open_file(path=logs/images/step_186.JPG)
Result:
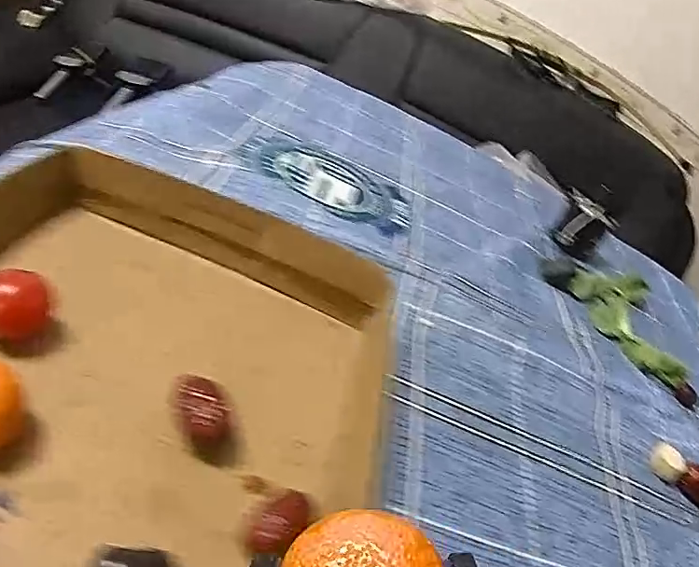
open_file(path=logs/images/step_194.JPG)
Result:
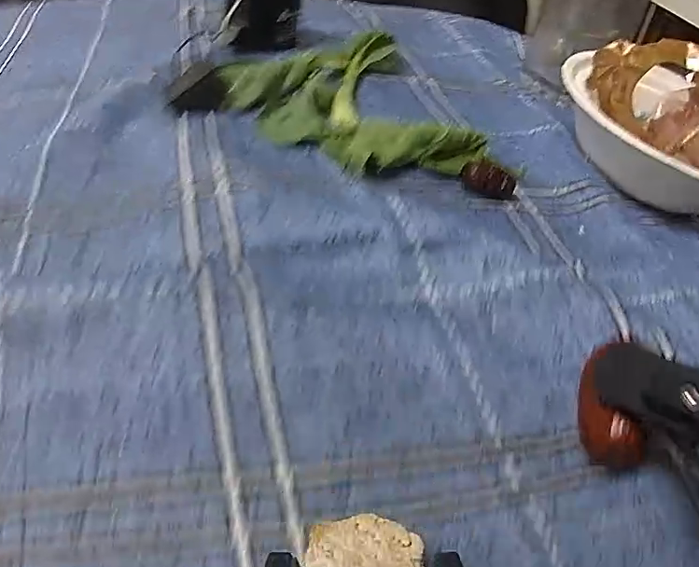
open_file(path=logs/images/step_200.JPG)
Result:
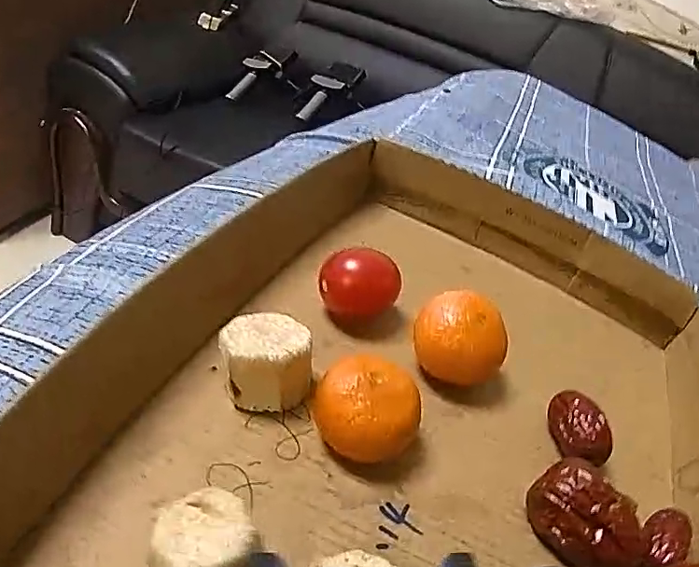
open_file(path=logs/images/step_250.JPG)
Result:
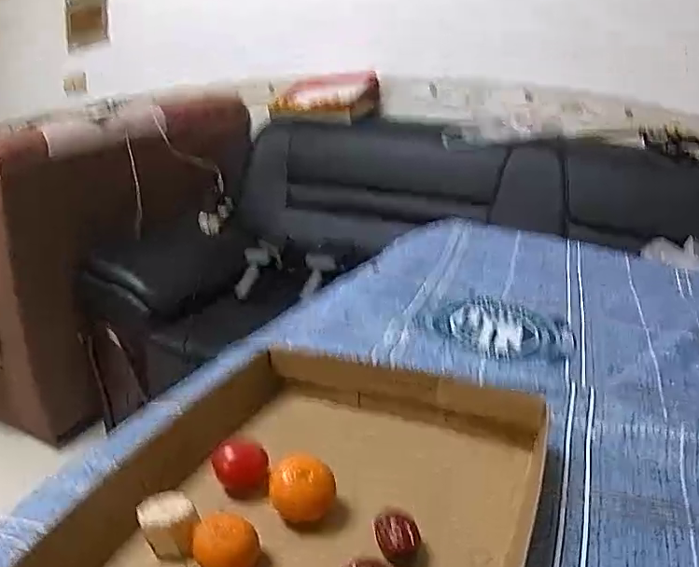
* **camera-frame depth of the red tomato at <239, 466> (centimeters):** 30.0
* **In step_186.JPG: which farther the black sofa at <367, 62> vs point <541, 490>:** black sofa at <367, 62>
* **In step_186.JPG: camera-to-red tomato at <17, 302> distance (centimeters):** 20.2
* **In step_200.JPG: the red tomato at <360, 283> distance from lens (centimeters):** 21.4
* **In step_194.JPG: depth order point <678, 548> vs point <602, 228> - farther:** point <602, 228>
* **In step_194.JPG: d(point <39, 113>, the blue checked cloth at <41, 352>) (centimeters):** 20.0
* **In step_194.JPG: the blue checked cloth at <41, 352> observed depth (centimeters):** 16.6
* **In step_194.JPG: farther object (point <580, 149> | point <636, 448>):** point <580, 149>
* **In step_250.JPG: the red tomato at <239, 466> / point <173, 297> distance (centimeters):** 117.9
